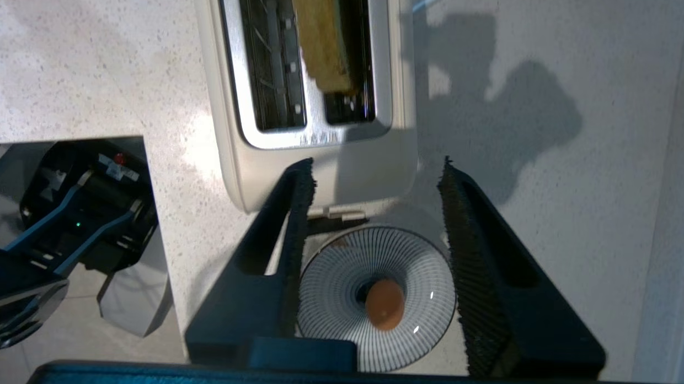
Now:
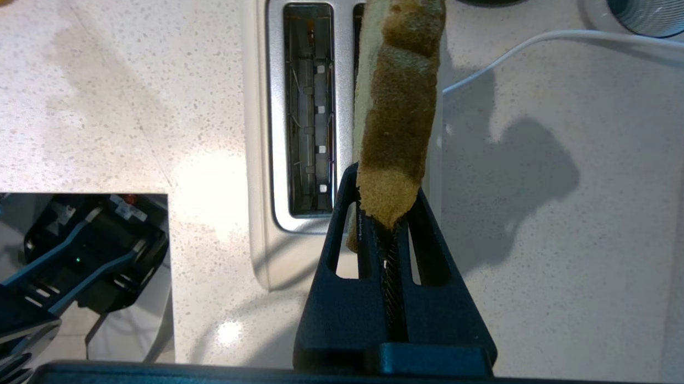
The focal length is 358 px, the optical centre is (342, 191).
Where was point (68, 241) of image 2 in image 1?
[63, 205]
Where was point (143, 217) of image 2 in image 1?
[135, 177]
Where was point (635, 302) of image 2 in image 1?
[624, 215]
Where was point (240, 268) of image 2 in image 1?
[227, 206]
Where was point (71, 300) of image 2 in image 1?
[76, 261]
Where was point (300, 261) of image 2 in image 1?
[271, 175]
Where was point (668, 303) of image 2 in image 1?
[657, 213]
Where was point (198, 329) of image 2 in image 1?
[192, 269]
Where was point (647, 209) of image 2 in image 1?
[639, 120]
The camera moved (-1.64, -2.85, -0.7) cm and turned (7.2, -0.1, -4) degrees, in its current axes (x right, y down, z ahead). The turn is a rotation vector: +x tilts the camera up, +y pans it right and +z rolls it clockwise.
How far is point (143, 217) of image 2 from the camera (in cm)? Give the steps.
In image 1: (135, 177)
Lens distortion: small
Without the rotation = (135, 177) rotated by (-7.2, 0.1, 4) degrees = (136, 208)
Shift in y = 208 - 217 = -9 px, too small to triangulate
Depth by eye ≈ 95.1 cm
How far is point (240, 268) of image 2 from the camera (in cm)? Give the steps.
In image 1: (227, 206)
Lens distortion: small
Without the rotation = (227, 206) rotated by (-7.2, 0.1, 4) degrees = (224, 243)
Shift in y = 243 - 268 = -25 px
Pixels from centre = 243 - 191 = 52 px
Depth = (focal length × move down - pixels from centre × move ahead) / shift = (358 × (-2.85) - 52 × (-0.7)) / (-25) = (-1020.3 - (-36.4)) / (-25) = -983.9 / (-25) = 39.4 cm
